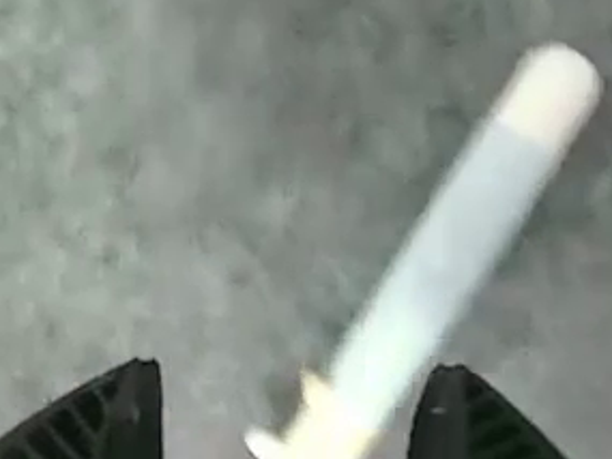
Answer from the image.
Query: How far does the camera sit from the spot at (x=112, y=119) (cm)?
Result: 16.9 cm
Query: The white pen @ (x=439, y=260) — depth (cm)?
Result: 15.3 cm
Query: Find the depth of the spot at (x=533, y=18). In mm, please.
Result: 154 mm
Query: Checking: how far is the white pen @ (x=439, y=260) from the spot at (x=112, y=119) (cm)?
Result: 6.2 cm
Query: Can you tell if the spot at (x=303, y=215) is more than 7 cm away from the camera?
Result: yes
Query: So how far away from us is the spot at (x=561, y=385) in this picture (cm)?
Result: 15.6 cm
